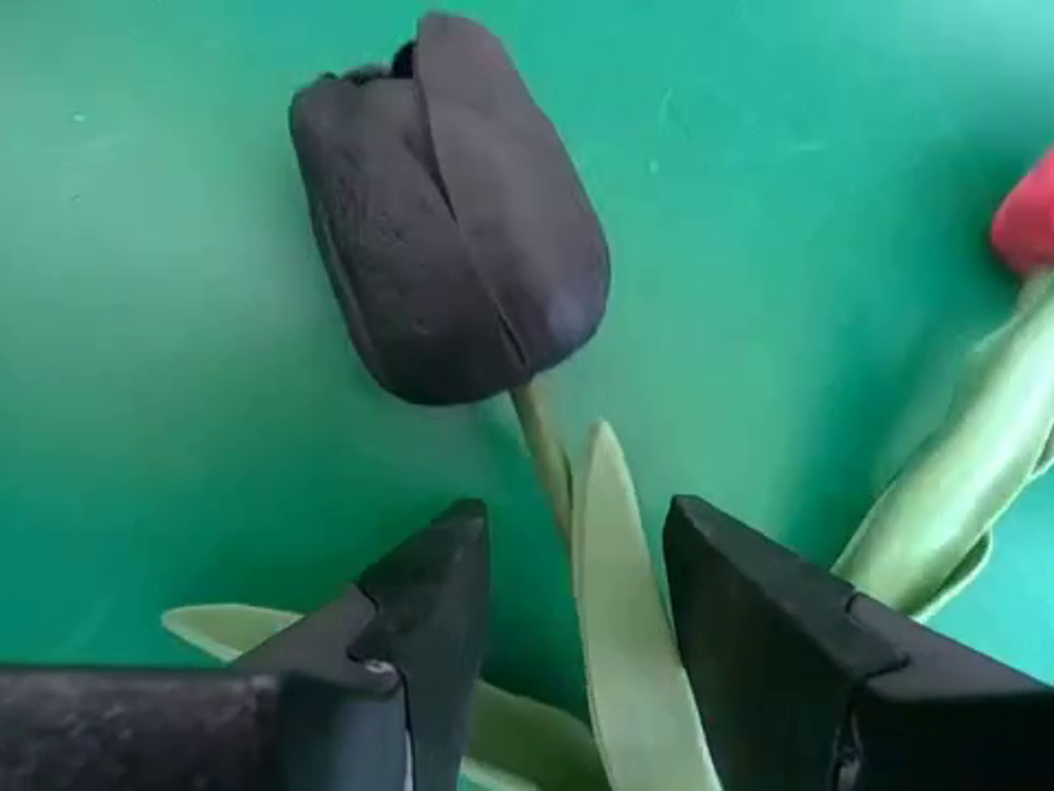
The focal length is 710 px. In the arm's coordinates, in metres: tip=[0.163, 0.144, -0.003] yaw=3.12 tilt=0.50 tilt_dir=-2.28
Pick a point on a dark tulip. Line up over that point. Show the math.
Dark tulip: pixel (462, 238)
Where the gripper would land: (555, 526)
Error right in the image ≈ -0.021 m
Error up in the image ≈ 0.038 m
Image right, in the arm's axes = (cos(yaw), sin(yaw)) = (cos(3.12), sin(3.12)) = (-1.000, 0.022)
Image up, in the arm's axes = (-sin(yaw), cos(yaw)) = (-0.022, -1.000)
Move = error right × image right + error up × image up = -0.021 × (-1.000, 0.022) + 0.038 × (-0.022, -1.000) = (0.020, -0.038) m
Goal = tip + move = (0.163, 0.144) + (0.020, -0.038) = (0.183, 0.106) m
Distance to move = √(0.020² + (-0.038)²) = 0.043 m
Lined up before the move (within 0.02 m)? 0.043 ≥ 0.02, so no
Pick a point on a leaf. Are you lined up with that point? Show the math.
Leaf: pixel (646, 723)
Where the gripper would land: (555, 526)
Error right in the image ≈ 0.006 m
Error up in the image ≈ -0.024 m
Image right, in the arm's axes = (cos(yaw), sin(yaw)) = (cos(3.12), sin(3.12)) = (-1.000, 0.022)
Image up, in the arm's axes = (-sin(yaw), cos(yaw)) = (-0.022, -1.000)
Move = error right × image right + error up × image up = 0.006 × (-1.000, 0.022) + (-0.024) × (-0.022, -1.000) = (-0.005, 0.024) m
Goal = tip + move = (0.163, 0.144) + (-0.005, 0.024) = (0.158, 0.168) m
Distance to move = √((-0.005)² + 0.024²) = 0.025 m
Lined up (within 0.02 m)? 0.025 ≥ 0.02, so no
